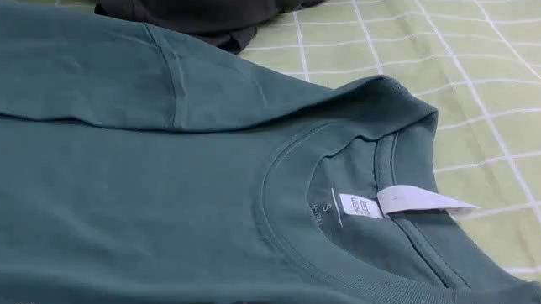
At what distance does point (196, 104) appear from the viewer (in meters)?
0.460

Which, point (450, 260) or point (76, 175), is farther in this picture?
point (76, 175)

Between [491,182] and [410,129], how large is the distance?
56 millimetres

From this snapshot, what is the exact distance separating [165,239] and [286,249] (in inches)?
2.28

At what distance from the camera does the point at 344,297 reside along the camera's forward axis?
0.331 metres

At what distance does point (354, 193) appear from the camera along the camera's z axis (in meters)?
0.397

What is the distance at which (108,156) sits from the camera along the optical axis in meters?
0.421

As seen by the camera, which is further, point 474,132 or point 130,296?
point 474,132

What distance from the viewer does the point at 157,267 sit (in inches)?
13.69

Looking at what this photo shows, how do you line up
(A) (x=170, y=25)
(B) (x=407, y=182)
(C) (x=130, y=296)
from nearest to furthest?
(C) (x=130, y=296) → (B) (x=407, y=182) → (A) (x=170, y=25)

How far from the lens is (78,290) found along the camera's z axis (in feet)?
1.091

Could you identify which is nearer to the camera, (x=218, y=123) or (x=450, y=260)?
(x=450, y=260)

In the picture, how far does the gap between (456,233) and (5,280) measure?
8.34 inches

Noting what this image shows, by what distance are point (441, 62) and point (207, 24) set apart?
0.159 m

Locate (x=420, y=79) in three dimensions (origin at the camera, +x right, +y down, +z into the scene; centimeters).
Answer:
(9.6, -4.7, 50.3)

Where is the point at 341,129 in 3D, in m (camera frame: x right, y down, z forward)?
(0.041, -0.013, 0.445)

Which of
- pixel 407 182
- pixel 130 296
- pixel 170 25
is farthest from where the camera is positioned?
pixel 170 25

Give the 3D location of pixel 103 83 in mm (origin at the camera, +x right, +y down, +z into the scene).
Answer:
(-105, -43, 473)

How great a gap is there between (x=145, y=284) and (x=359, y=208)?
11.6 centimetres

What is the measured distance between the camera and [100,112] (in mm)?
455

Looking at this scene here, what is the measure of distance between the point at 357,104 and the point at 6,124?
206 millimetres

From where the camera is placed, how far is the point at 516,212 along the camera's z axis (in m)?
0.387

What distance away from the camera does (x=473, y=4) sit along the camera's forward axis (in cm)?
60.4
